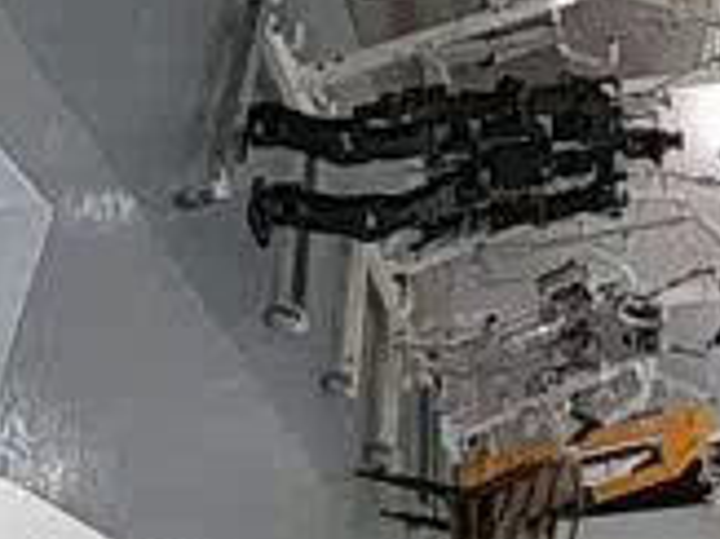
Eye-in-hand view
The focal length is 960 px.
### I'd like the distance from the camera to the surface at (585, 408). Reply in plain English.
The surface at (585, 408) sits 4.71 m from the camera.

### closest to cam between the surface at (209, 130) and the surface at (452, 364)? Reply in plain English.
Of the surface at (209, 130) and the surface at (452, 364), the camera is closer to the surface at (209, 130).

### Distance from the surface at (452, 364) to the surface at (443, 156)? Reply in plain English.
The distance separating the surface at (443, 156) and the surface at (452, 364) is roughly 1.64 m.

